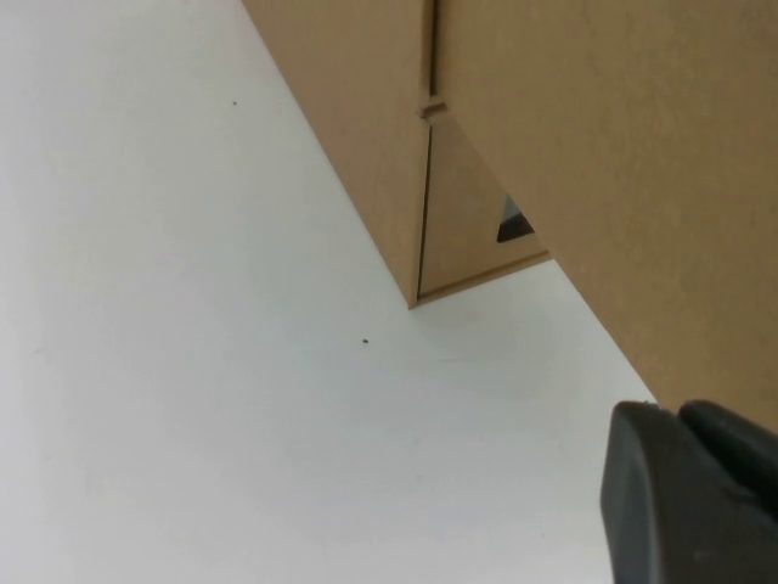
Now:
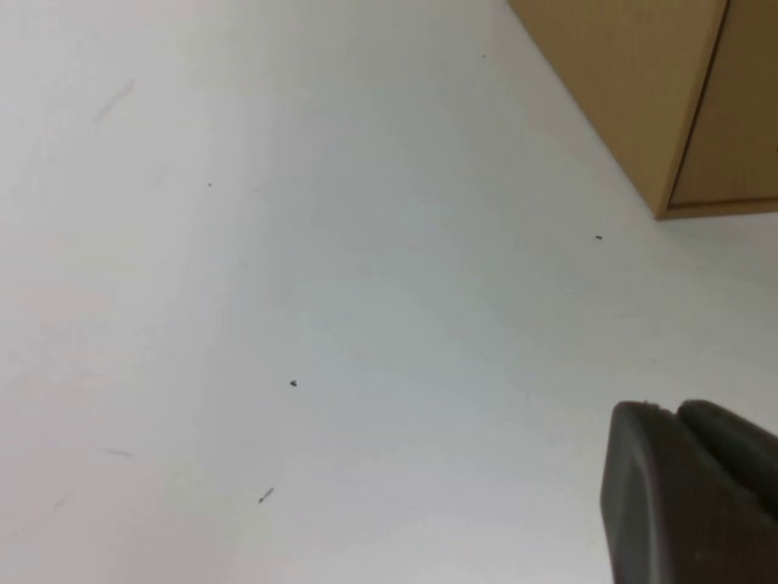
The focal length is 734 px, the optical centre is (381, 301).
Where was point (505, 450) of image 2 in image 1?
out of view
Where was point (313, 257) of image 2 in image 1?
[129, 442]
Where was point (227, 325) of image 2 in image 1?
[65, 550]
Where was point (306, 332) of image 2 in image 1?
[141, 541]
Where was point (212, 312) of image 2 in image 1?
[46, 537]
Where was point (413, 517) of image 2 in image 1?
out of view
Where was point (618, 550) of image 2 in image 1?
on the gripper
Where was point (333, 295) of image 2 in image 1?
[158, 487]
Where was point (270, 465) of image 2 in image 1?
out of view
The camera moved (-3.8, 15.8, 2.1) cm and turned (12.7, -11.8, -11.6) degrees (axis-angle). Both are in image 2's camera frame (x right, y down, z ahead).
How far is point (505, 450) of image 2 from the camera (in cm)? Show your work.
In image 1: out of view, so can't triangulate
Estimated depth ≈ 26.5 cm
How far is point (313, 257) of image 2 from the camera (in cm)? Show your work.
In image 1: (129, 442)
Lens distortion: small
Corrected for the turn = (129, 442) rotated by (-12.7, 11.8, 11.6) degrees = (239, 567)
Shift in y = 567 - 257 = 310 px
Pixels from centre = 567 - 301 = 266 px
Depth = (focal length × move down - pixels from centre × move ahead) / shift = (734 × 15.8 - 266 × 2.1) / 310 = (11597.2 - 558.6) / 310 = 11038.6 / 310 = 35.6 cm
